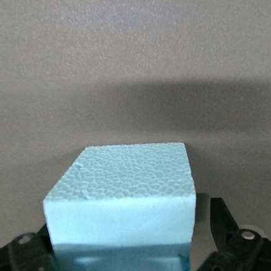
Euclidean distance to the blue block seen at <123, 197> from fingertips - 8.2 centimetres
